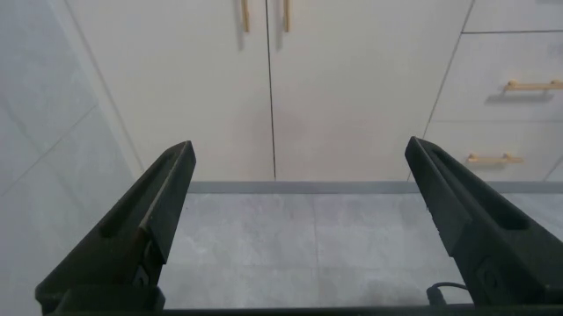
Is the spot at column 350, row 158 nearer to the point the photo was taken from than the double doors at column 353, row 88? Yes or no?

no

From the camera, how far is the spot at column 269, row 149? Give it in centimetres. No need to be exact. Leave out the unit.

81

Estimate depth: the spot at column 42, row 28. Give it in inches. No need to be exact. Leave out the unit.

21

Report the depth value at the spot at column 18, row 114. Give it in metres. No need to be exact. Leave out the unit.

0.50

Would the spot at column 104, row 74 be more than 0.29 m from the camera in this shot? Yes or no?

yes

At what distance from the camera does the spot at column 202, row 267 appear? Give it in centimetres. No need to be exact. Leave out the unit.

79

